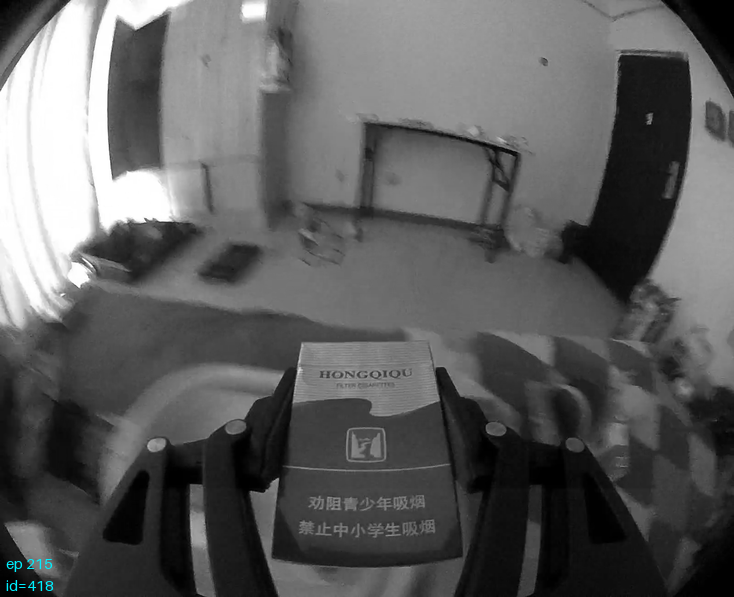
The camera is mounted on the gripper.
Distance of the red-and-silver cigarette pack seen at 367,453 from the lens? ~0.08 m
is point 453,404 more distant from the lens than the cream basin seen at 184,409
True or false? false
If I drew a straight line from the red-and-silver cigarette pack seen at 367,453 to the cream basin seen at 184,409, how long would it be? ~0.24 m
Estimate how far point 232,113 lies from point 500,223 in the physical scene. ~1.79 m
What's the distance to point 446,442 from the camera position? ~0.08 m
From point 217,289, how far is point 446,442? ~1.35 m
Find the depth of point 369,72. ~1.42 m
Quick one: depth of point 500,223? ~1.60 m
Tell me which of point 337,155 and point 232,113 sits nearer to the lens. point 232,113
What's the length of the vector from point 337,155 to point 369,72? ~0.68 m
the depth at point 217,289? ~1.22 m
